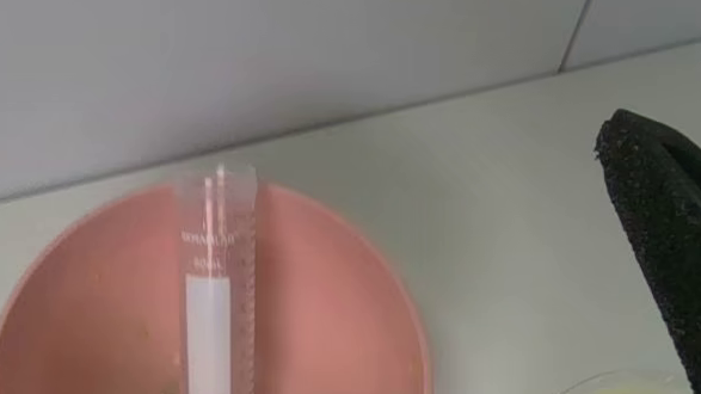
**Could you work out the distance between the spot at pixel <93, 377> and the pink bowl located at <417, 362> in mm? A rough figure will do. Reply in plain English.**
Measured in 3D, the distance from the spot at pixel <93, 377> to the pink bowl located at <417, 362> is 130 mm.

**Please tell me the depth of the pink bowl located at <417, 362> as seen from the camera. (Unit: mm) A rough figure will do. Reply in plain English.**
From the viewpoint of this photo, the pink bowl located at <417, 362> is 259 mm away.

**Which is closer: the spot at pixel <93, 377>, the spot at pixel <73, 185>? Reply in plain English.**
The nearer to the camera, of the spot at pixel <93, 377> and the spot at pixel <73, 185>, is the spot at pixel <93, 377>.

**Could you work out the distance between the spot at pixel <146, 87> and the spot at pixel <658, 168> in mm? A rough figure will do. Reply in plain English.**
Taking depth into account, the spot at pixel <146, 87> and the spot at pixel <658, 168> are 268 mm apart.

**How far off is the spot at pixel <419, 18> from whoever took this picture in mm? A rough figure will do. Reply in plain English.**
From the viewpoint of this photo, the spot at pixel <419, 18> is 363 mm away.

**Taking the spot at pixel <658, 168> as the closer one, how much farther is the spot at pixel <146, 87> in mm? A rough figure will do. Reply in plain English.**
With the spot at pixel <658, 168> set to zero depth, the spot at pixel <146, 87> sits at 229 mm.

